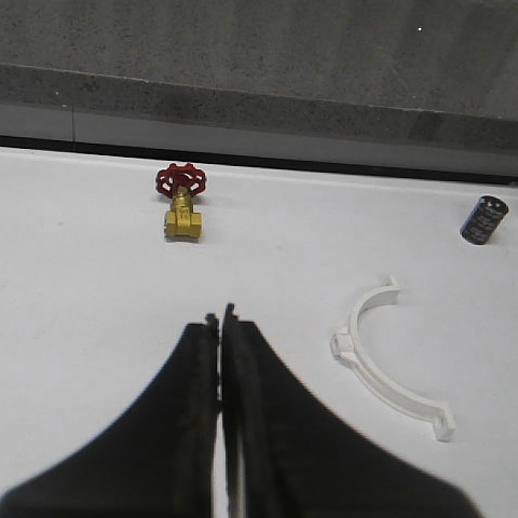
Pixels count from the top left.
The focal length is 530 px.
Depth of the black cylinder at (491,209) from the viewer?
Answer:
55.5 centimeters
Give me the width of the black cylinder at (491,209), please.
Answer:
2.7 centimeters
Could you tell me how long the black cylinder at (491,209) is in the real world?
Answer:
5.4 centimeters
